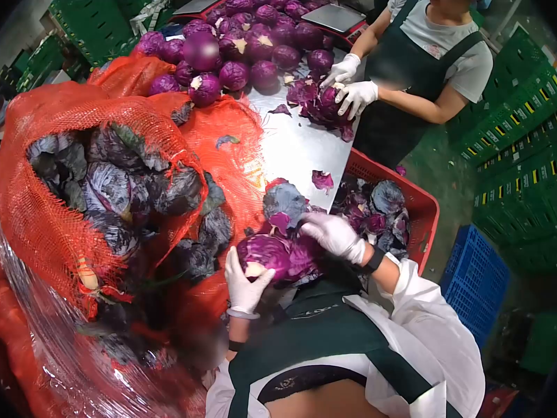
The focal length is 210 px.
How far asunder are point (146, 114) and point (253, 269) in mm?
366

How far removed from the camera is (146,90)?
0.611 meters

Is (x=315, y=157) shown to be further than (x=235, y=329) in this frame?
Yes

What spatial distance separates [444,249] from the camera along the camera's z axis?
4.286ft

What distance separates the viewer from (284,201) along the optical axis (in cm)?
57.7

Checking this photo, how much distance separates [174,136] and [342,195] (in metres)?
0.770

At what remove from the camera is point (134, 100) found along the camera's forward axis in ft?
0.914

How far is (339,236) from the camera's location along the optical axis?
0.398 meters

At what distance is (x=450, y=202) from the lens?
54.70 inches

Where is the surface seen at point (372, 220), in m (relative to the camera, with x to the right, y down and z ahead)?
(0.426, 0.054, 0.905)

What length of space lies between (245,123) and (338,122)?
0.959ft

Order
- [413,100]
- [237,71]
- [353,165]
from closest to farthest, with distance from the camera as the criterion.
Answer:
[413,100] < [237,71] < [353,165]

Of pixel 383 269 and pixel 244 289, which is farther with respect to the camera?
pixel 244 289

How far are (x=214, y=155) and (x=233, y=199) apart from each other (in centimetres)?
15.9

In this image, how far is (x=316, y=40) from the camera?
0.629m

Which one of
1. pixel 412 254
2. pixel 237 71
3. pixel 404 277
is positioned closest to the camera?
pixel 404 277

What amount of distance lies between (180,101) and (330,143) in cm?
49.8

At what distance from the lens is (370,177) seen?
100.2cm

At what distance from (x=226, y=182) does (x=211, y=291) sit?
11.98 inches

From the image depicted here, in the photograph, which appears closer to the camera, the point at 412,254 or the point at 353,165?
the point at 412,254

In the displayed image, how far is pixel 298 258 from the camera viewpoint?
0.514 metres

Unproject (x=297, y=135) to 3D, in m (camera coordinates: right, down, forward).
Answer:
(0.059, -0.230, 0.641)

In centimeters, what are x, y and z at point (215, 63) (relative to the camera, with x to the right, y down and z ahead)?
(-20.7, -48.3, 57.0)
